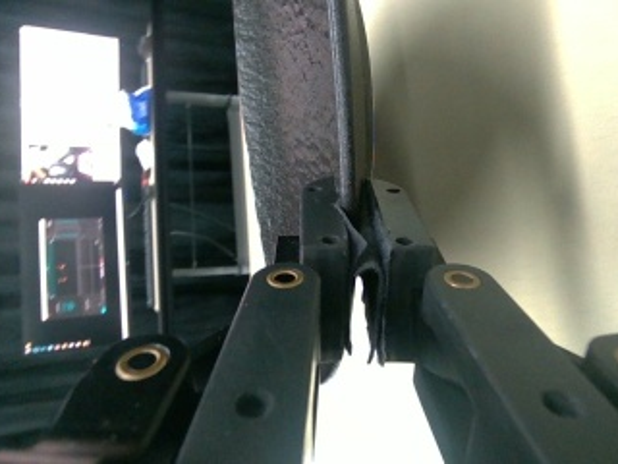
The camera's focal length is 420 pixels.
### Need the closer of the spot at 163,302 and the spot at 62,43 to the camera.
Closer: the spot at 163,302

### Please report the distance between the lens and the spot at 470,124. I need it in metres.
Somewhere near 0.18 metres.

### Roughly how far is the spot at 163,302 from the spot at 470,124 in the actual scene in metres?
Just about 1.16 metres.

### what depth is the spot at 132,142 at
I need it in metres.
It's roughly 1.64 metres from the lens.

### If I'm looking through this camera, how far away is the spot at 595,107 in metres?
Looks like 0.12 metres.

